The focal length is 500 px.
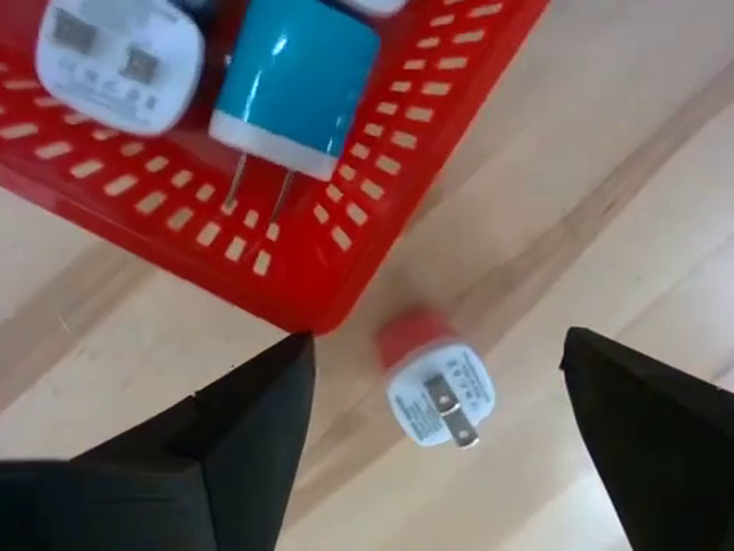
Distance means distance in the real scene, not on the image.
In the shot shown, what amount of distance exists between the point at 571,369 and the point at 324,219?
72mm

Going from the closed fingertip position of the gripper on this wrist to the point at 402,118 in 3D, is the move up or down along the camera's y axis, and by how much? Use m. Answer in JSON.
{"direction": "up", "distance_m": 0.058}

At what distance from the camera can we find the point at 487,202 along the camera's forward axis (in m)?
0.17

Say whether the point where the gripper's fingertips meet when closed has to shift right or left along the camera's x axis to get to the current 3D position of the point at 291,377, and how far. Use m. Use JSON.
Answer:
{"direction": "left", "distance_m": 0.032}

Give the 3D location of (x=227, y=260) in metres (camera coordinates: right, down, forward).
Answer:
(-0.032, -0.003, 0.116)

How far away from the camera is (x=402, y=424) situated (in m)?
0.15

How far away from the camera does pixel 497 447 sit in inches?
8.07

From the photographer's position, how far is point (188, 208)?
0.416 ft

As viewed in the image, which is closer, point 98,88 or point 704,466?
point 704,466

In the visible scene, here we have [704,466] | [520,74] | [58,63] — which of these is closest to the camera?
[704,466]

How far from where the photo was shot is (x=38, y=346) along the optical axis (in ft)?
0.54

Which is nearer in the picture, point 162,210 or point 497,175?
point 162,210

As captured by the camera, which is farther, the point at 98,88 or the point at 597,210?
the point at 597,210

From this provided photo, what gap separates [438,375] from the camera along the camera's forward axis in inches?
5.96

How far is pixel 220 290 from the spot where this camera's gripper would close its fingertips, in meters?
0.05

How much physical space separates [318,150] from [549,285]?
109 mm

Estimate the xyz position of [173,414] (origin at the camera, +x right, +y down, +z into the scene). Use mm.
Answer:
(-27, 19, 71)

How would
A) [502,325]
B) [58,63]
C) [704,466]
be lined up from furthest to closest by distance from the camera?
[502,325], [58,63], [704,466]

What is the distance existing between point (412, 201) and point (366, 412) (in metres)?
0.11

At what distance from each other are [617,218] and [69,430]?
0.21 m

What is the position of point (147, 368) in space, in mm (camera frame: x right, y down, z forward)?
(-73, 31, 173)

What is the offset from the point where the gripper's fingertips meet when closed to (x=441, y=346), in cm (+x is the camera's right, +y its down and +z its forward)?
(0.5, 0.4, 4.4)

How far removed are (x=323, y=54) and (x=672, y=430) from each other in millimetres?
104

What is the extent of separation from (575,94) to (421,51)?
2.55 inches

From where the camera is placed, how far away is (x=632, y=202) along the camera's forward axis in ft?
0.60

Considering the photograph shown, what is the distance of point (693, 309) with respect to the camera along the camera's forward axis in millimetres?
201

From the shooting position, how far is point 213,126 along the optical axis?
12.4cm
